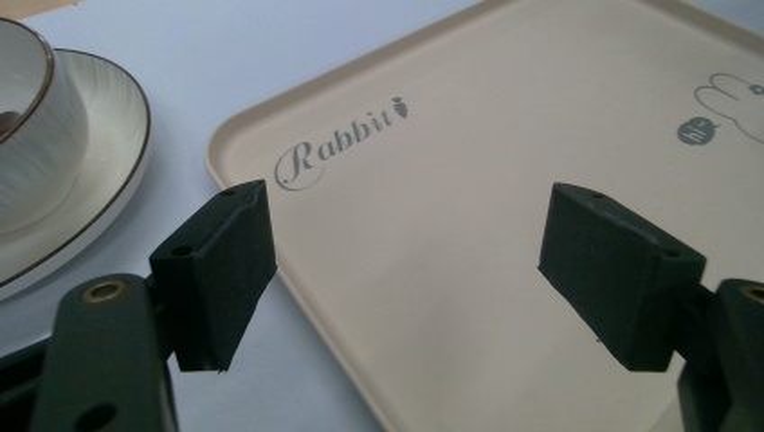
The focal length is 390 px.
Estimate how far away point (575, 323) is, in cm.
18.3
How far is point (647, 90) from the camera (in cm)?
27.3
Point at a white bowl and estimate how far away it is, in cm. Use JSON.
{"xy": [44, 116], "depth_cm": 16.2}
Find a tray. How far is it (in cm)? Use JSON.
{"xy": [593, 94], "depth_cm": 27.0}
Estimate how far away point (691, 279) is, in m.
0.07
